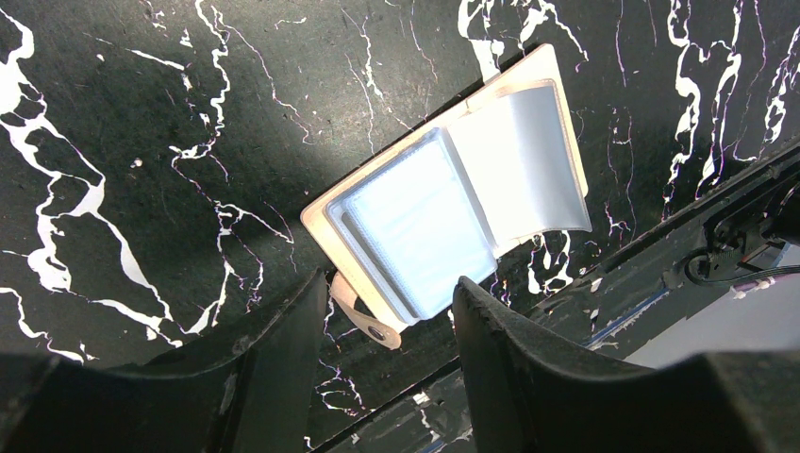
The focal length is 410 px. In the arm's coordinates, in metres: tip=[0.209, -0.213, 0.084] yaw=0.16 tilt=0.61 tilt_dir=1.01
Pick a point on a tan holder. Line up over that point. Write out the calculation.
Tan holder: pixel (362, 320)
Going straight down, the gripper lands at: (337, 220)
Gap right in the image ≈ 0.012 m
Gap up in the image ≈ -0.066 m
Image right, in the arm's axes = (cos(yaw), sin(yaw)) = (cos(0.16), sin(0.16)) = (0.987, 0.159)
Image up, in the arm's axes = (-sin(yaw), cos(yaw)) = (-0.159, 0.987)
Move = gap right · image right + gap up · image up = 0.012 · (0.987, 0.159) + (-0.066) · (-0.159, 0.987) = (0.022, -0.063) m
New position = tip + move = (0.209, -0.213) + (0.022, -0.063) = (0.231, -0.276) m
Distance to move = √(0.022² + (-0.063)²) = 0.067 m
Already lined up (within 0.02 m)? 0.067 ≥ 0.02, so no
